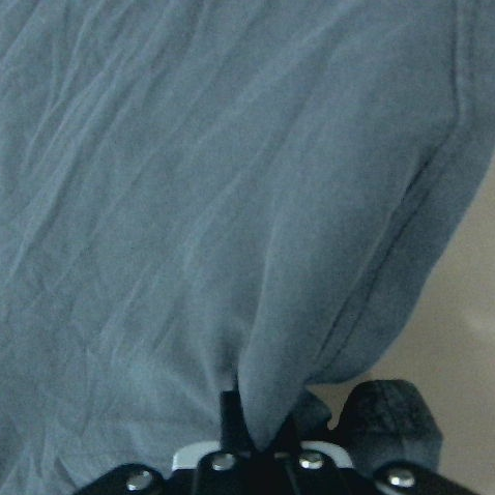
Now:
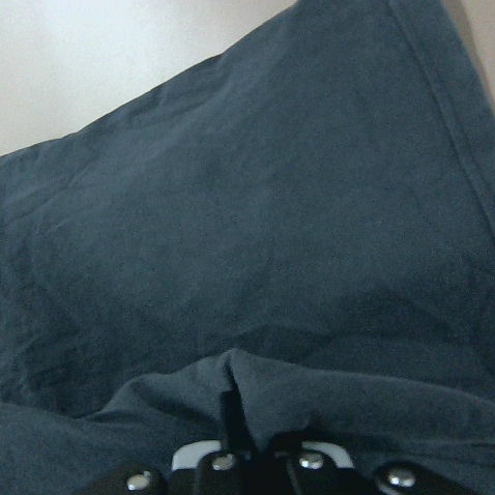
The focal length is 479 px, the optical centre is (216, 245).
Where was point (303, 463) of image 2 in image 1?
on the gripper
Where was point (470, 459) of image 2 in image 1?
out of view
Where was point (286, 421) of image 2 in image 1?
moved
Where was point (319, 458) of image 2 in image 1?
on the gripper
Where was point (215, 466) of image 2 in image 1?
on the gripper
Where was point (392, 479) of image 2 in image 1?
on the gripper
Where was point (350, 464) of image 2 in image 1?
on the gripper
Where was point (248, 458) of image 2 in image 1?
on the gripper
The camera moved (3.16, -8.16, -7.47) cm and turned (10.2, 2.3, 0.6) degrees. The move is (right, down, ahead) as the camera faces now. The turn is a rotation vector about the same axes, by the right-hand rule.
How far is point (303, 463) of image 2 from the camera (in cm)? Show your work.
In image 1: it moves with the camera, so can't triangulate
Depth by eye ≈ 11.0 cm
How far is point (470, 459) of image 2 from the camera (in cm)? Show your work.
In image 1: out of view, so can't triangulate
Depth by eye ≈ 16.6 cm
